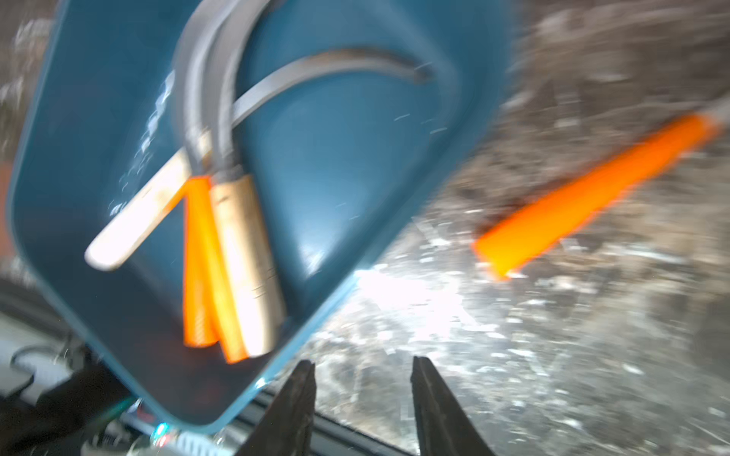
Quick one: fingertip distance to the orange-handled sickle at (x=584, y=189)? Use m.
About 0.172 meters straight-line.
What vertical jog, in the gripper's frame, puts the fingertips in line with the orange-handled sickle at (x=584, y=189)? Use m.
Move 0.035 meters up.
